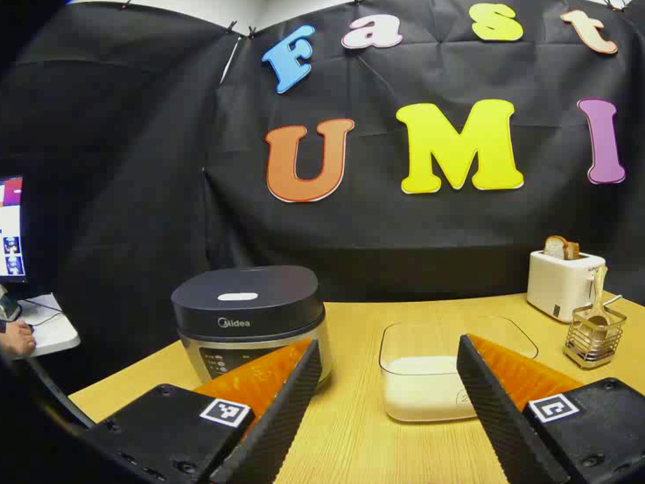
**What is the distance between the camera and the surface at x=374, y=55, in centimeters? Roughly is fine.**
69

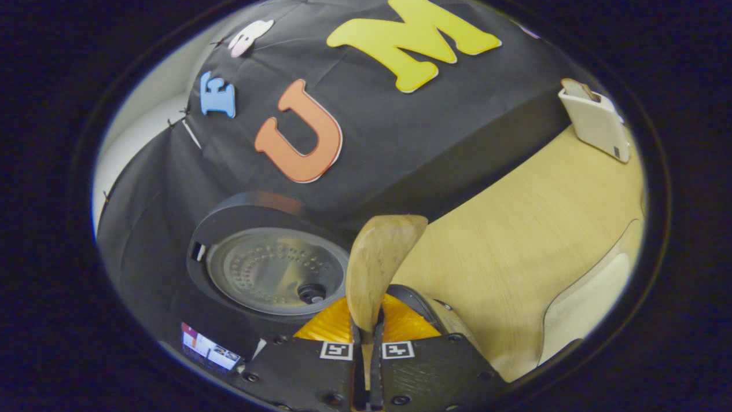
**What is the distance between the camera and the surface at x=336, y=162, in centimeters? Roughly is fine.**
54

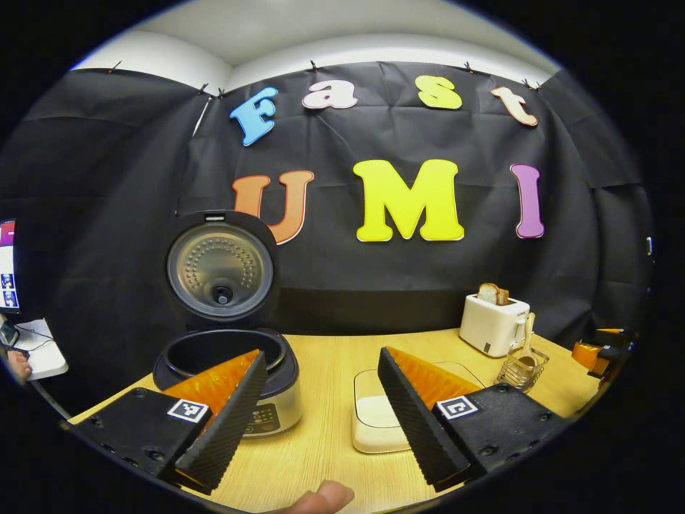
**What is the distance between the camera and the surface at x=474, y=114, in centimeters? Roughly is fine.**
55

